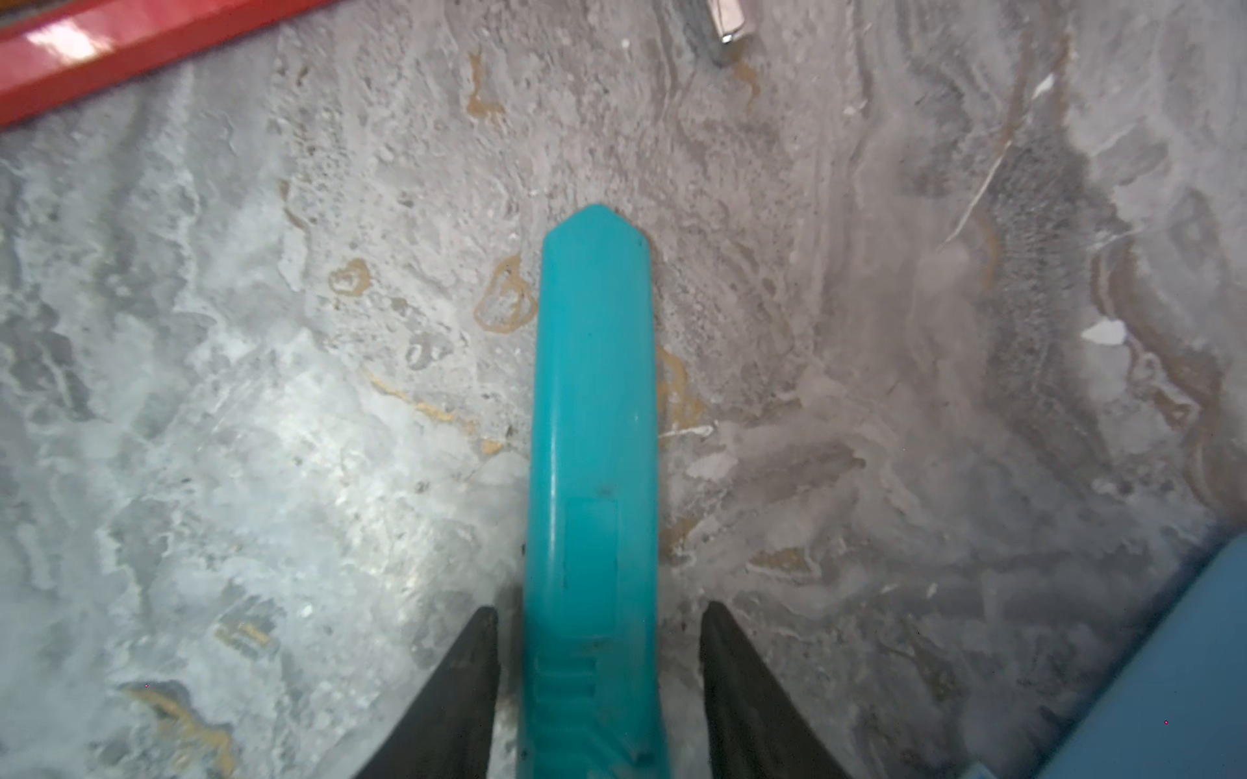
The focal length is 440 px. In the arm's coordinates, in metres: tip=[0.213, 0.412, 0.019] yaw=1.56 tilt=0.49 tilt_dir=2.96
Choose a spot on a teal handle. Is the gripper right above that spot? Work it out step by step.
Teal handle: pixel (591, 728)
Where the gripper would land: (588, 630)
Error right in the image ~ -0.001 m
Error up in the image ~ -0.010 m
Image right, in the arm's axes = (cos(yaw), sin(yaw)) = (cos(1.56), sin(1.56)) = (0.011, 1.000)
Image up, in the arm's axes = (-sin(yaw), cos(yaw)) = (-1.000, 0.011)
Move = error right * image right + error up * image up = -0.001 * (0.011, 1.000) + (-0.010) * (-1.000, 0.011) = (0.010, -0.001) m
New position = tip + move = (0.213, 0.412) + (0.010, -0.001) = (0.223, 0.411) m
Distance to move = sqrt(0.010**2 + (-0.001)**2) = 0.010 m
Lined up (within 0.02 m)? 0.010 < 0.02, so yes
